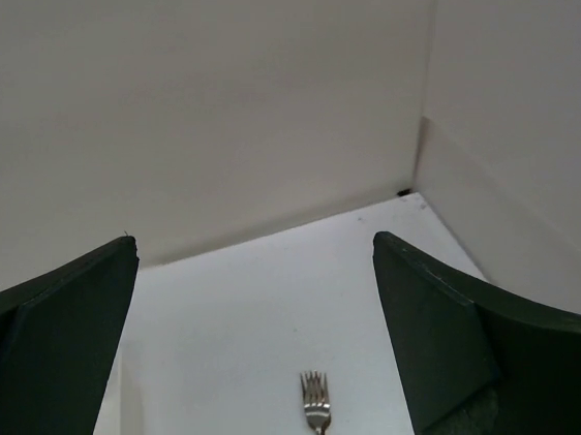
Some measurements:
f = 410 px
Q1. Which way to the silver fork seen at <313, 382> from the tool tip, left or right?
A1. right

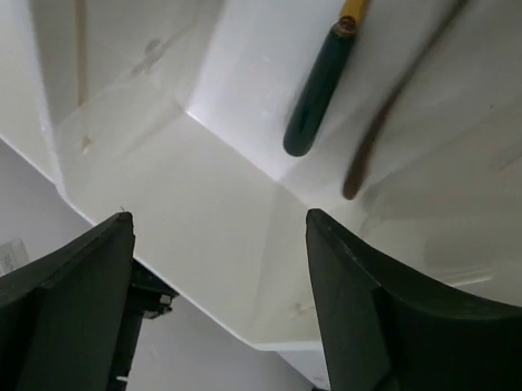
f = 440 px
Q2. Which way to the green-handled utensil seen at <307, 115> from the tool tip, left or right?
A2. right

